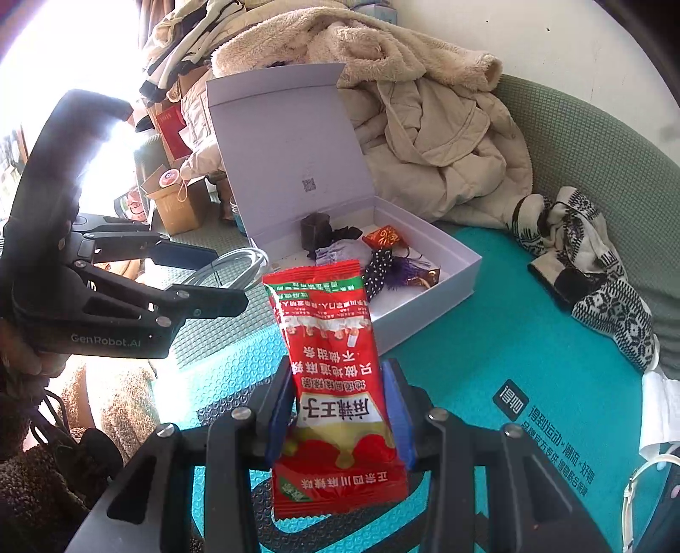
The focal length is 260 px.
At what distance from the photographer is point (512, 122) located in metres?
0.344

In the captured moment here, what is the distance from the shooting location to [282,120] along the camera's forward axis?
14.15 inches

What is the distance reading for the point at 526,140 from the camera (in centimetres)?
38.8

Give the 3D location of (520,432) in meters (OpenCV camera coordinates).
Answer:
(0.058, 0.048, 0.058)

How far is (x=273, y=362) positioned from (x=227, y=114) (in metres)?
0.363

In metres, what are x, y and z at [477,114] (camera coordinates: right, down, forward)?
(0.270, -0.326, 0.398)

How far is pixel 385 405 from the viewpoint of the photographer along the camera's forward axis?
97 mm

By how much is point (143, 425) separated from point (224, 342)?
15.3 cm

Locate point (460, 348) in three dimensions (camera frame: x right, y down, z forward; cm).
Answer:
(13.9, 8.1, 27.2)

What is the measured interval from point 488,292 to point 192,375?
0.404 meters

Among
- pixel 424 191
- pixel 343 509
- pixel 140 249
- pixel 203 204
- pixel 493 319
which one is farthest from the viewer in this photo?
pixel 203 204

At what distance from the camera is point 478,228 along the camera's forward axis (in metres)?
0.452

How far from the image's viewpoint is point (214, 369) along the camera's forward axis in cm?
26.5

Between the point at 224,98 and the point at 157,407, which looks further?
the point at 224,98

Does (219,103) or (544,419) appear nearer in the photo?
(544,419)

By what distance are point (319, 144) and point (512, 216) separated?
0.351 m

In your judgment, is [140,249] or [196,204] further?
[196,204]

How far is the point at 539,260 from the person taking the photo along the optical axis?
0.357 meters

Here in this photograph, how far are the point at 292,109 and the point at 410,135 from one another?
0.207 meters

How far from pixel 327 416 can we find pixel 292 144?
38.7cm

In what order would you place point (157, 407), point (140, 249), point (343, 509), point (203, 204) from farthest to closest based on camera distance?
1. point (203, 204)
2. point (157, 407)
3. point (140, 249)
4. point (343, 509)

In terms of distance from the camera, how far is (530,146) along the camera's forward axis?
0.386m

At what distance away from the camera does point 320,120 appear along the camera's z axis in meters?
0.386
